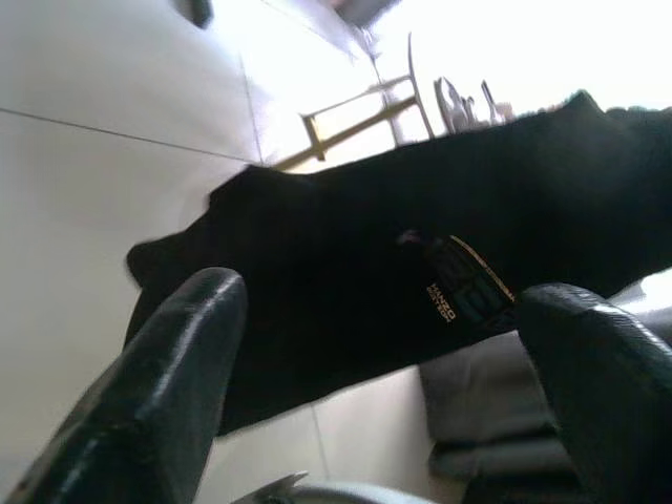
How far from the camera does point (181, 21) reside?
961 mm

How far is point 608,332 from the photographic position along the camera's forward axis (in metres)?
0.074

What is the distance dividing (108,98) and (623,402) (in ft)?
3.060

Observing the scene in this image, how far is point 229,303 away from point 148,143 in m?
0.856

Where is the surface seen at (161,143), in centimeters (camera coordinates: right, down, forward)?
(-35.9, -22.6, 85.2)

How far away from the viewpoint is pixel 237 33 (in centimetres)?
109.7

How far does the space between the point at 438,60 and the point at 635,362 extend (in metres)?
0.965

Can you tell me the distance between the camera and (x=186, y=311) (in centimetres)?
7.4

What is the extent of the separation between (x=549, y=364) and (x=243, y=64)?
1149 mm

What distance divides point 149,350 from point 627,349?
0.245ft

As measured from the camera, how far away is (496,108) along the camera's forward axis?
935mm

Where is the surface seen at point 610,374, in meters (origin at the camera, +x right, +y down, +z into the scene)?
(0.044, 0.019, 0.071)

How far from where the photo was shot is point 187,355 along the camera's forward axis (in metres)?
0.067

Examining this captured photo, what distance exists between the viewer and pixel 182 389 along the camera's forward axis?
0.211ft

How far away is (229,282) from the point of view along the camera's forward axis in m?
0.093

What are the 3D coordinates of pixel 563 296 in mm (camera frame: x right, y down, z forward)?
(46, 8, 91)

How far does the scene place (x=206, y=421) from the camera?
7.7cm
